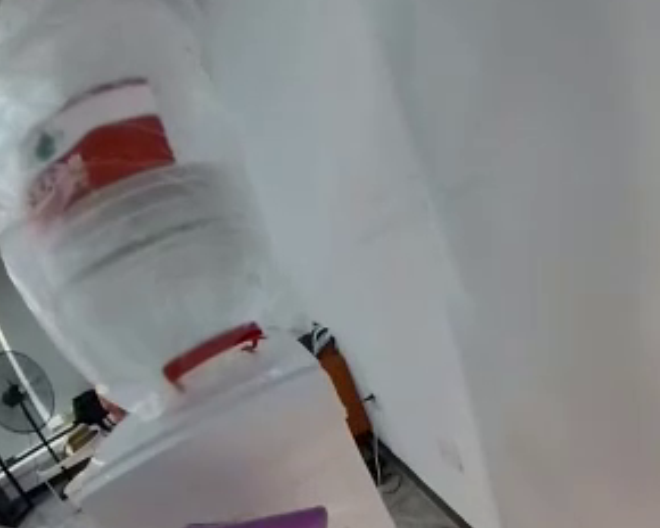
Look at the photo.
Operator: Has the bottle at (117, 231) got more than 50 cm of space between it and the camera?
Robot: nope
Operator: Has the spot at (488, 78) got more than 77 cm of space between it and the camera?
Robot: nope
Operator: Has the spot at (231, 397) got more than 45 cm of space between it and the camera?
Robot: nope
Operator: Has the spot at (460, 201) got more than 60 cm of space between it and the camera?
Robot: nope
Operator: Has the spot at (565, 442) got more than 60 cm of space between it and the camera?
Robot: nope
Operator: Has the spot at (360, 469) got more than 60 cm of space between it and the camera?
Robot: nope
